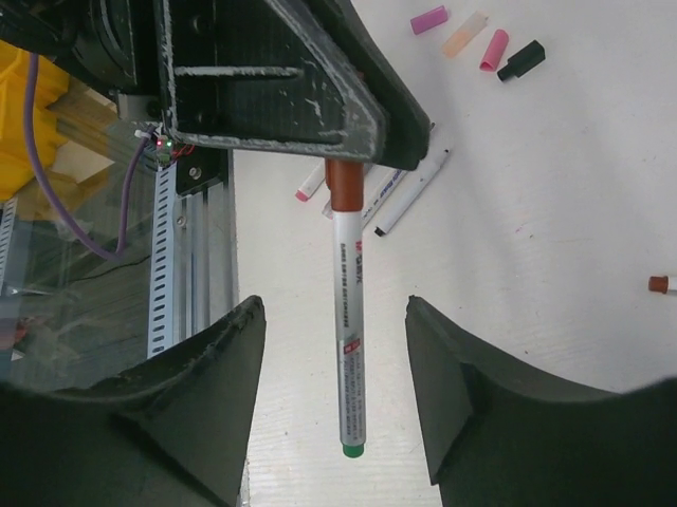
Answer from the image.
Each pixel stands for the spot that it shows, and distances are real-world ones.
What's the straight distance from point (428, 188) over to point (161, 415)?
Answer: About 28.7 cm
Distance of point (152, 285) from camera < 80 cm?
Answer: Yes
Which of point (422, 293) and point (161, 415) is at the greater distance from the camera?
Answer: Point (422, 293)
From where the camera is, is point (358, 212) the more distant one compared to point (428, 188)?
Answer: No
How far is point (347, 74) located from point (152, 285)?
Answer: About 40.6 cm
